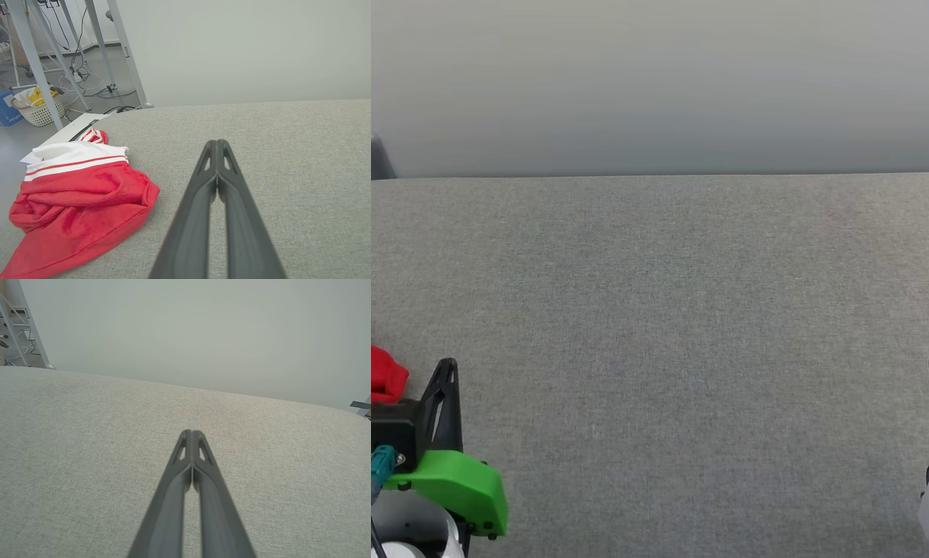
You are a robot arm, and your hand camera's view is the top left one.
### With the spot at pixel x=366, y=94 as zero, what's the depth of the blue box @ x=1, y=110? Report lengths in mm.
755 millimeters

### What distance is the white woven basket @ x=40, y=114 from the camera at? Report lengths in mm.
1269 millimeters

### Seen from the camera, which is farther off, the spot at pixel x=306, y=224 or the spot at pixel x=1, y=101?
the spot at pixel x=1, y=101

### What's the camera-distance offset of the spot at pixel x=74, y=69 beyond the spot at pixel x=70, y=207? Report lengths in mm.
1901 millimeters

